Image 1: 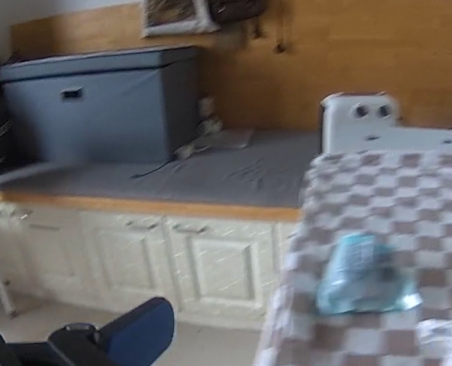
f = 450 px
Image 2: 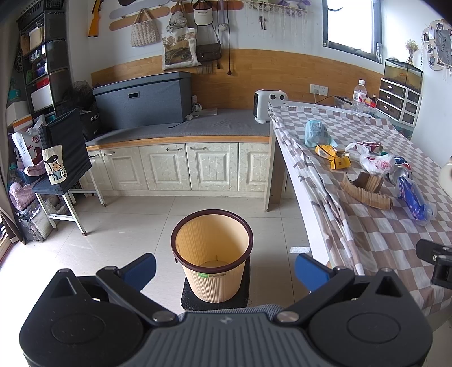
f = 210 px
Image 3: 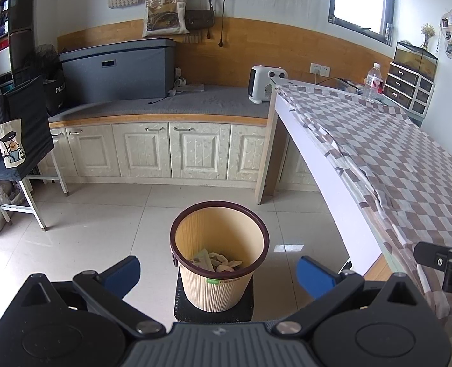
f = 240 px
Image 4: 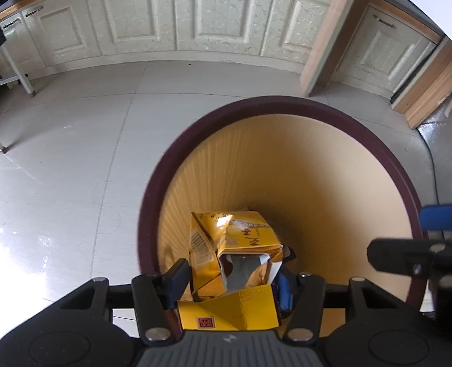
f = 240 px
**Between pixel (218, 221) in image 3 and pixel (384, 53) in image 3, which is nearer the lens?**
pixel (218, 221) in image 3

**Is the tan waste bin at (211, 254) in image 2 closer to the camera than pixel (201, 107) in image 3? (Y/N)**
Y

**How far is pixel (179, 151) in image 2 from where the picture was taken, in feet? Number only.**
4.6

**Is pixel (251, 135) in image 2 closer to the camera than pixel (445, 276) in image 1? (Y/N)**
N

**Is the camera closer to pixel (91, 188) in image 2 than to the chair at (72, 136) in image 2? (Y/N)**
N

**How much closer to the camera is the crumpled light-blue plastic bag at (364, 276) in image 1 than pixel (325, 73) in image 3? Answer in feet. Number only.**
3.9

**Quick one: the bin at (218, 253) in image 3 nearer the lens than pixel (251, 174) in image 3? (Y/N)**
Y

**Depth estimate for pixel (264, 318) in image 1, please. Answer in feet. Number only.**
4.8

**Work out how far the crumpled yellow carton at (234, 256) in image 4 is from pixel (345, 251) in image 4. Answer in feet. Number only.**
0.8

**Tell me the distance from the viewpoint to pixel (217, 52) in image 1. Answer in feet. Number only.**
5.7

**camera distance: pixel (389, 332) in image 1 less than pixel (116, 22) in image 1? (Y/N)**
Y

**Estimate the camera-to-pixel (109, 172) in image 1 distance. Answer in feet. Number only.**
5.1

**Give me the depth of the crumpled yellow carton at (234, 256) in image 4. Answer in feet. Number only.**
0.4

